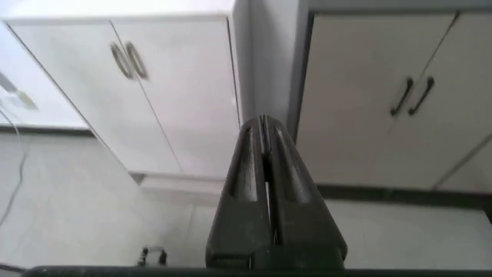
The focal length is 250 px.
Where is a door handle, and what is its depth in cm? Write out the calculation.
Pixel: (118, 56)
Endpoints: (112, 43), (130, 79)
Apparent span = sqrt((130 - 112)^2 + (79 - 43)^2) = 40 px
Real span: about 10.6 cm
Depth = focal length * real span / apparent span = 250 * 10.6 / 40 = 66.2 cm
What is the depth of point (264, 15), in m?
0.861
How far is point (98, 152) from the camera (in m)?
1.446
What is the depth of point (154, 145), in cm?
97.6
